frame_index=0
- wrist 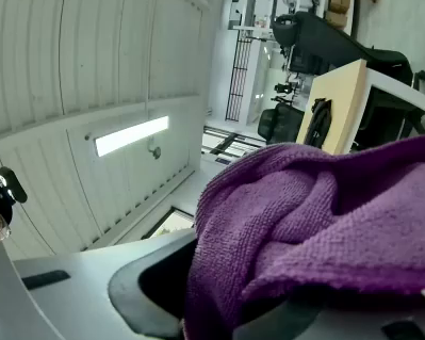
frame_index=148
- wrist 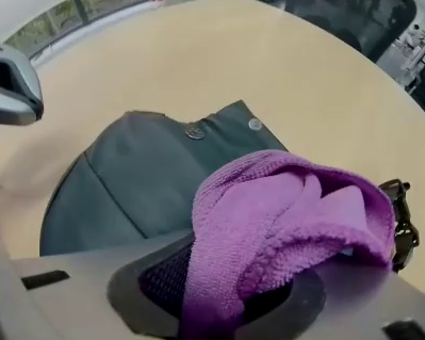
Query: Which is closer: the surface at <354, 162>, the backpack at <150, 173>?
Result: The backpack at <150, 173>
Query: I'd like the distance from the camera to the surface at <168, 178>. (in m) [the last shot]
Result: Roughly 0.12 metres
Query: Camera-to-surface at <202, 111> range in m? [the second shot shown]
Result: Roughly 0.21 metres
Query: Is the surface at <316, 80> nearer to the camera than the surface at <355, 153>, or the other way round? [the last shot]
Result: The surface at <355, 153>
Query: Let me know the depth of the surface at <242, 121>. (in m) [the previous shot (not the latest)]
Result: Roughly 4.77 metres
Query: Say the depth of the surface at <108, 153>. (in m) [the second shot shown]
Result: Roughly 0.12 metres
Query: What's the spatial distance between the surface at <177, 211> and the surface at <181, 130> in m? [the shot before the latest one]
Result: Roughly 1.77 metres
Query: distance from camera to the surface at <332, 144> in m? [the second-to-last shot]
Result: Roughly 0.55 metres
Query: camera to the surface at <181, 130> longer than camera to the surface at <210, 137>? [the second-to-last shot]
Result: No
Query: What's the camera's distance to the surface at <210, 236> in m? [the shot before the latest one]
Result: Roughly 0.07 metres
